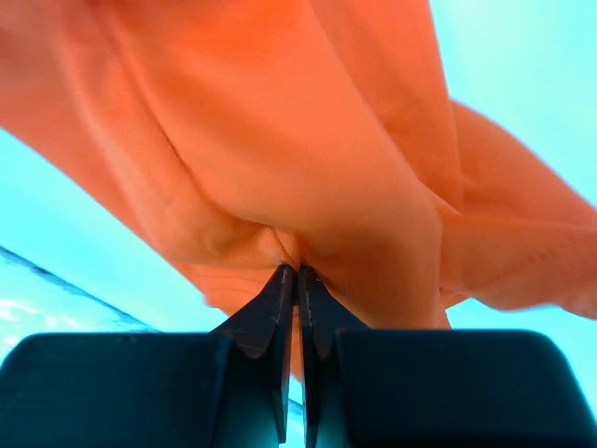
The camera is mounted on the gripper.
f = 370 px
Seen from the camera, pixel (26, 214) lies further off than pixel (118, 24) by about 5 centimetres.
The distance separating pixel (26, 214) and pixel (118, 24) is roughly 12 centimetres.
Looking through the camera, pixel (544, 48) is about 15 centimetres away.
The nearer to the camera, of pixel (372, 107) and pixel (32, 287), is pixel (372, 107).
